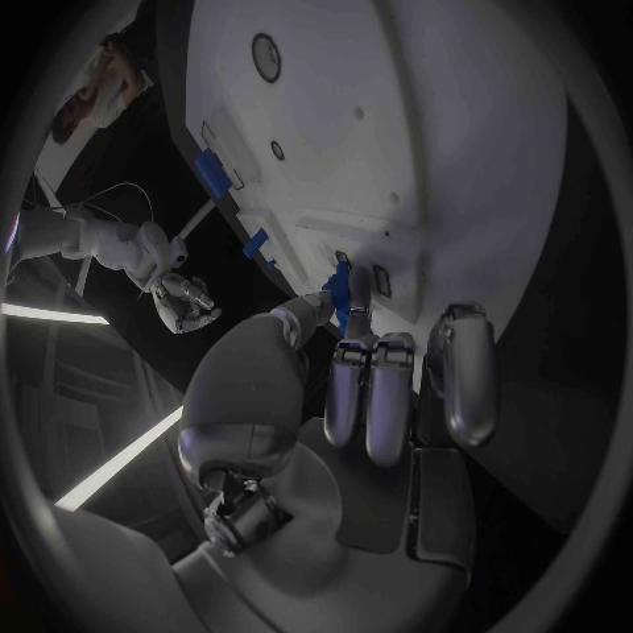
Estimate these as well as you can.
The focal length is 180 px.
<question>How far is the surface at (405, 302) beyond the board located at (396, 132) as seen from the camera? No need to be exact.</question>
<answer>7 cm.</answer>
<question>The surface at (169, 388) vs the surface at (348, 274): how much deeper into the scene is the first? No need to be exact.</question>
<answer>196 cm.</answer>
<question>Is it the surface at (468, 256) or the surface at (281, 261) that's farther from the camera?</question>
<answer>The surface at (281, 261).</answer>
<question>Estimate how far from the lens the surface at (330, 135) is. No need to be exact.</question>
<answer>6 cm.</answer>
